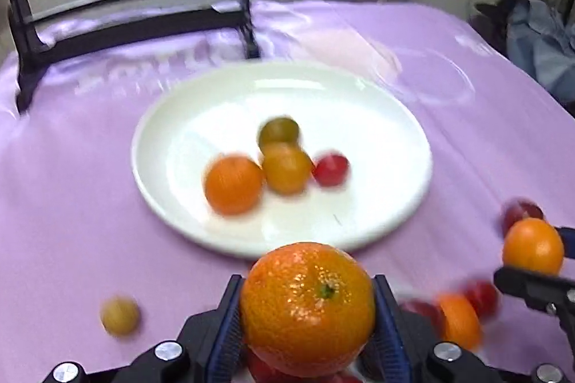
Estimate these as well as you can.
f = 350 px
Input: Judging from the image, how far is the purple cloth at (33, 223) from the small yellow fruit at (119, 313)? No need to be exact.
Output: Approx. 145 millimetres.
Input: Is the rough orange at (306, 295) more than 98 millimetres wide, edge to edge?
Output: No.
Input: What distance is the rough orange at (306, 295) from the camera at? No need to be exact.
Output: Approx. 95 millimetres.
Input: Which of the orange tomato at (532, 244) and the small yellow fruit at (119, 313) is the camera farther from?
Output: The small yellow fruit.
